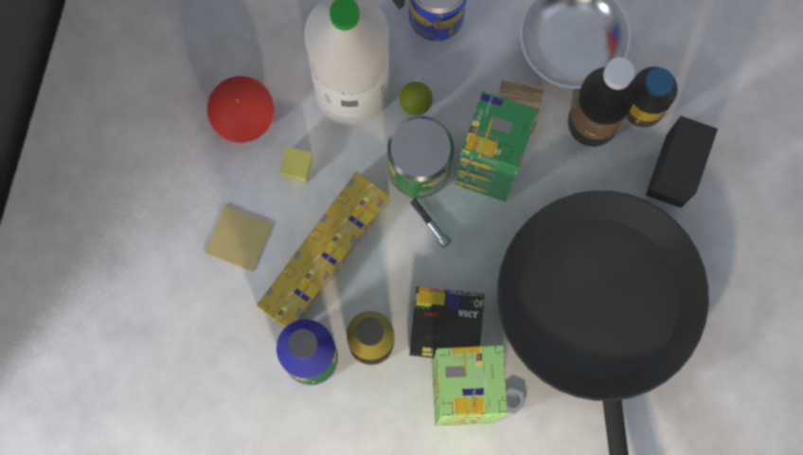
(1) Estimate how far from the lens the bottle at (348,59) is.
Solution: 5.5 ft
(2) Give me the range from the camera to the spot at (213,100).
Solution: 6.1 ft
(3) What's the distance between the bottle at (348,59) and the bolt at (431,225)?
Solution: 0.9 ft
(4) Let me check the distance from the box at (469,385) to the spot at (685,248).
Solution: 1.2 ft
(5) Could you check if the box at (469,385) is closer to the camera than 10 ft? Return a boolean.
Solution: true
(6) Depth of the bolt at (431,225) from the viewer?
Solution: 6.2 ft
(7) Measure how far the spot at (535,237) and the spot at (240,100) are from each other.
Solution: 1.2 ft
